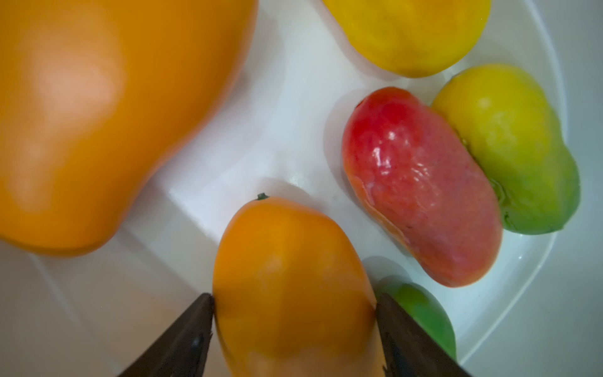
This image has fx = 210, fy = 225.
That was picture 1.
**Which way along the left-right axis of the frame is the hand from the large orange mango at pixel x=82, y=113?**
right

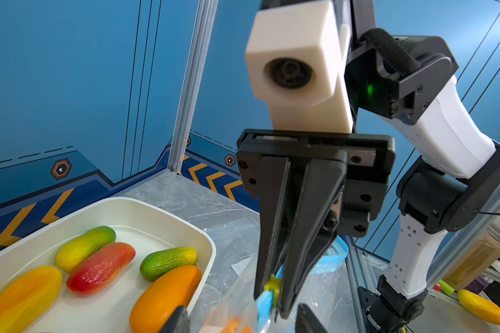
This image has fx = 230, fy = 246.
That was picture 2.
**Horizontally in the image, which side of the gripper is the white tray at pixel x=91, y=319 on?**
left

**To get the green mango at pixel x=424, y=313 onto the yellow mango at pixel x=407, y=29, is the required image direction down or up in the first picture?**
up

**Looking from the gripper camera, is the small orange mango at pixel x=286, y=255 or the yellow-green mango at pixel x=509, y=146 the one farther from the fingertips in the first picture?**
the yellow-green mango

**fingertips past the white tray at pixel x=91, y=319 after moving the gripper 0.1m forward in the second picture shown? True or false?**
false

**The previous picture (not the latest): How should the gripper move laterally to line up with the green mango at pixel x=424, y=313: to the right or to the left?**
right

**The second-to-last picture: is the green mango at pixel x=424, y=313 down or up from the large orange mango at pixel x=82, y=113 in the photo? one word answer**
down

